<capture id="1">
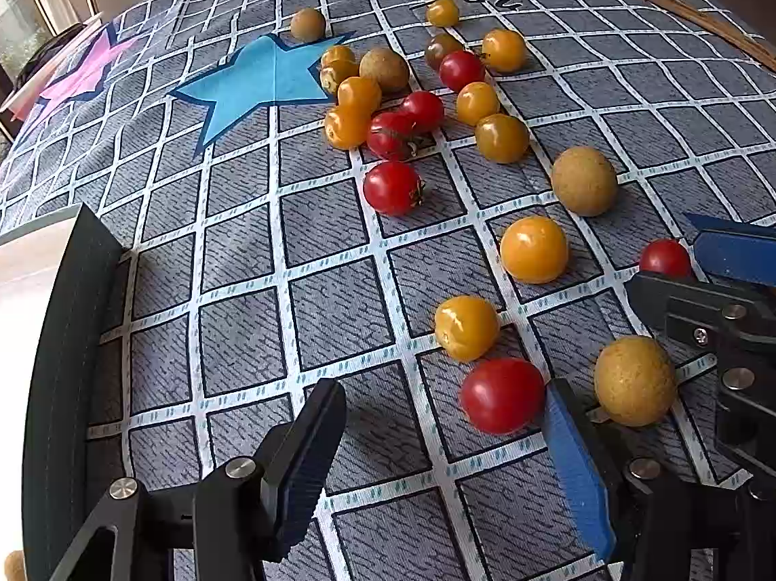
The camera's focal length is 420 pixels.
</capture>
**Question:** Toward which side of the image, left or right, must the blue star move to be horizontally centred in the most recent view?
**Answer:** Right

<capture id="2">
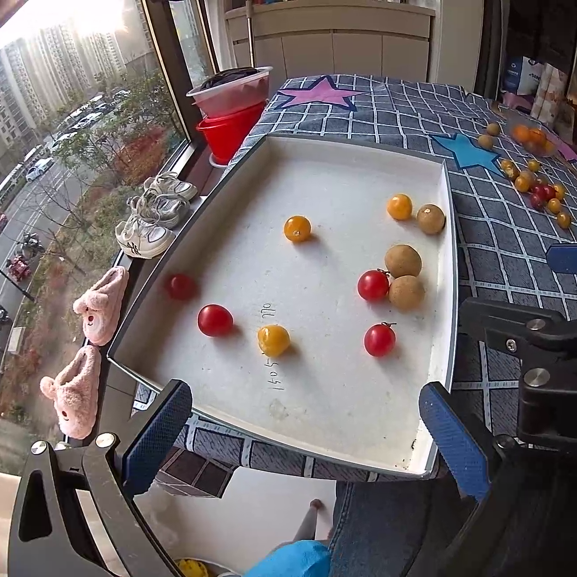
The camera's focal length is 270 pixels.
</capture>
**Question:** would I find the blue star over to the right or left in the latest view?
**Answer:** Right

